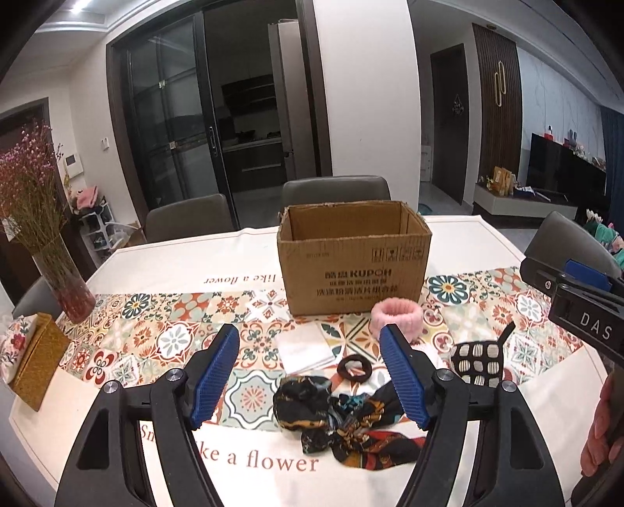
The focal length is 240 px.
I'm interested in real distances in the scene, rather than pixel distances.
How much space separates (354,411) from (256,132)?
12.032ft

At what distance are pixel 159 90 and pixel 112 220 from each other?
1.114 metres

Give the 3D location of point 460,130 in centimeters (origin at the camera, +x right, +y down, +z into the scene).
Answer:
(184.3, -164.6, 215.6)

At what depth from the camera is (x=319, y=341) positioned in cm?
36.0

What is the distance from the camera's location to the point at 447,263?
48.8 centimetres

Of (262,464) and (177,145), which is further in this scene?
(177,145)

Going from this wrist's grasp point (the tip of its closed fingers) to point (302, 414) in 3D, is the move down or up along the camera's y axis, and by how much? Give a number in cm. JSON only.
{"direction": "down", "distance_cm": 13.9}

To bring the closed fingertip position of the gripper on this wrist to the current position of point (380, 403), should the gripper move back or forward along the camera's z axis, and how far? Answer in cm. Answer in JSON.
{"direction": "forward", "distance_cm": 11.3}

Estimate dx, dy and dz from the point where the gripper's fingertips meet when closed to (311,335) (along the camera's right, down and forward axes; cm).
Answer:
(0.4, 7.7, 23.9)

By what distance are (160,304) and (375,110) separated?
140.9cm

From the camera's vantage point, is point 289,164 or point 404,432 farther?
point 289,164

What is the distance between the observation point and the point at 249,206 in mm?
2898

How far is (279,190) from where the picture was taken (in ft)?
10.773

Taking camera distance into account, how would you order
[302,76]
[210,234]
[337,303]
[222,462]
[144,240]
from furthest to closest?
1. [144,240]
2. [302,76]
3. [210,234]
4. [337,303]
5. [222,462]

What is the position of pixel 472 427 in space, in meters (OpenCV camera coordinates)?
(0.214, 0.212, 0.204)

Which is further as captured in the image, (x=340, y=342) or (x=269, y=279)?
(x=269, y=279)

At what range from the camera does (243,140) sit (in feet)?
10.255

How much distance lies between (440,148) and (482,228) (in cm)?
295.0

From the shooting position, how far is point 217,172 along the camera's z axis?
1.474 metres

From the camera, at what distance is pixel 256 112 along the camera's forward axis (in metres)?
2.908

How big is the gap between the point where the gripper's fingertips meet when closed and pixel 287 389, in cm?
17.6

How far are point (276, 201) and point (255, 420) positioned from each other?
2.848 m

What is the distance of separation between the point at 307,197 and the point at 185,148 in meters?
1.220

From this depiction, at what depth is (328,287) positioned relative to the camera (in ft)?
1.212

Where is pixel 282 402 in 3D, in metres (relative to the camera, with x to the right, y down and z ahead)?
(-0.032, 0.166, 0.255)

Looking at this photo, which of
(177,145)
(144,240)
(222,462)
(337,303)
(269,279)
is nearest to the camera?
(222,462)

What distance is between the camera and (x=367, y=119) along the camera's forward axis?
119.2 cm
